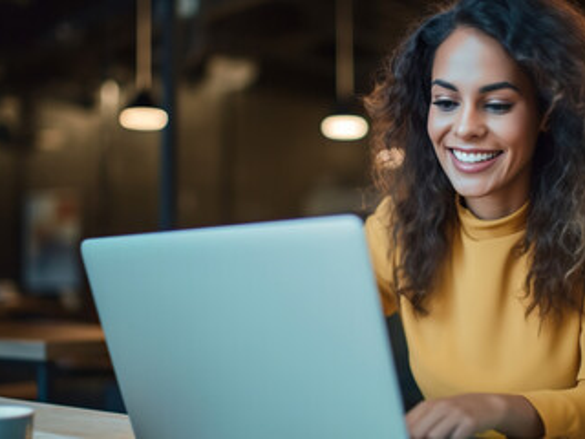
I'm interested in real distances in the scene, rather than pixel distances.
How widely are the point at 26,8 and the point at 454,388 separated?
4486 millimetres

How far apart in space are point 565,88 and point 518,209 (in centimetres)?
22

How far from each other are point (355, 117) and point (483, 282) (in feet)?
18.5

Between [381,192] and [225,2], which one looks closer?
[381,192]

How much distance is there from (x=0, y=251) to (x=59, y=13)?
170cm

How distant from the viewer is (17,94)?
521 centimetres

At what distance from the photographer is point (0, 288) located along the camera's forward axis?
16.4 ft

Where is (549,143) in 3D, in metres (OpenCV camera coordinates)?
(0.43, -0.13, 1.43)

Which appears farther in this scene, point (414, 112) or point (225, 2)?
point (225, 2)

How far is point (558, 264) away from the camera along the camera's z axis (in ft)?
4.09

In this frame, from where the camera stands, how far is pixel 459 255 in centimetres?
142

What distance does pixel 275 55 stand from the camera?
904 cm

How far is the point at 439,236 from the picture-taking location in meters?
1.43

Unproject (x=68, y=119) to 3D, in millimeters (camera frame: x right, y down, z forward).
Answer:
(-1611, -718, 6233)

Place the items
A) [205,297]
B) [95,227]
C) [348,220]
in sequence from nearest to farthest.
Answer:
[348,220] → [205,297] → [95,227]

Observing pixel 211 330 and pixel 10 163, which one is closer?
pixel 211 330

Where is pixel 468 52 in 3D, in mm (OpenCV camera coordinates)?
(277, -262, 1329)

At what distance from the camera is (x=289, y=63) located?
9.19 m

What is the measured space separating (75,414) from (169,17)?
4.63 metres

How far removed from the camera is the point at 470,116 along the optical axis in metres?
1.29

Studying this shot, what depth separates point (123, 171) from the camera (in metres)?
6.93

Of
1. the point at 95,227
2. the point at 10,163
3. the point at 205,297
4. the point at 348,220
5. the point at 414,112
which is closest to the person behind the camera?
the point at 348,220

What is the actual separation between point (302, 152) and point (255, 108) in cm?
85
